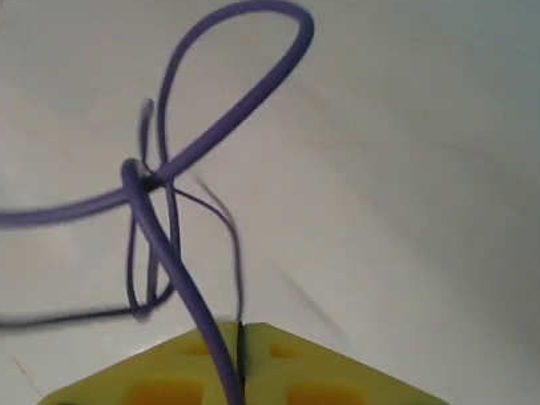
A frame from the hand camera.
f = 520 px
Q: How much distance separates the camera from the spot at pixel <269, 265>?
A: 21.5 centimetres
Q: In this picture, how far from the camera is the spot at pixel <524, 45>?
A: 20.2 centimetres
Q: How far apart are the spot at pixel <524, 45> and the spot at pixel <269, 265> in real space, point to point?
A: 13.1 centimetres
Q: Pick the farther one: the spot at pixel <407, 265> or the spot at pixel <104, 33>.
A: the spot at pixel <104, 33>
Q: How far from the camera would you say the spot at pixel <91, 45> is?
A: 27.2 centimetres
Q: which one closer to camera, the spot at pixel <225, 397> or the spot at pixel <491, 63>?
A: the spot at pixel <225, 397>
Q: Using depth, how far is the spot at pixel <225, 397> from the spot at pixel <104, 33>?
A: 24.8 centimetres
